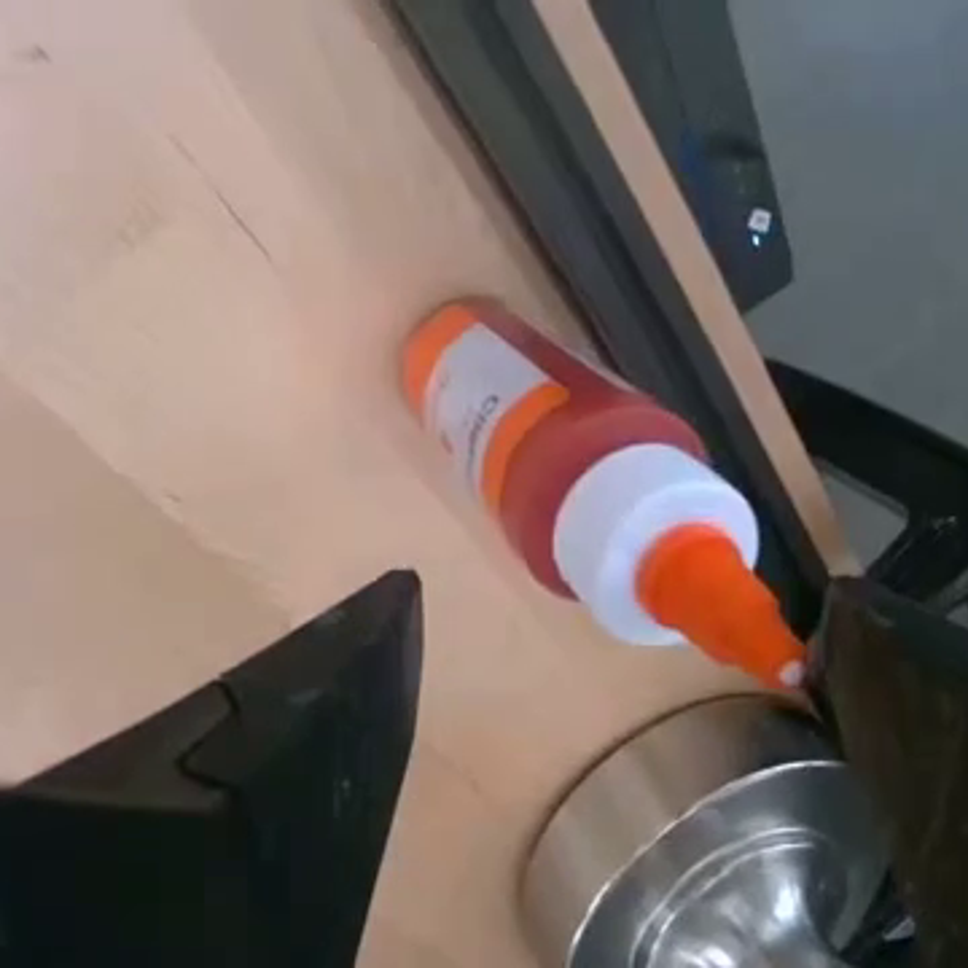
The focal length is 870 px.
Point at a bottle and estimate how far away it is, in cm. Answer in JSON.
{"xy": [630, 525], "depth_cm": 12.5}
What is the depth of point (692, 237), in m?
0.20
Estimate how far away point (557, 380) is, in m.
0.15
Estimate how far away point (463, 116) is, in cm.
18.0
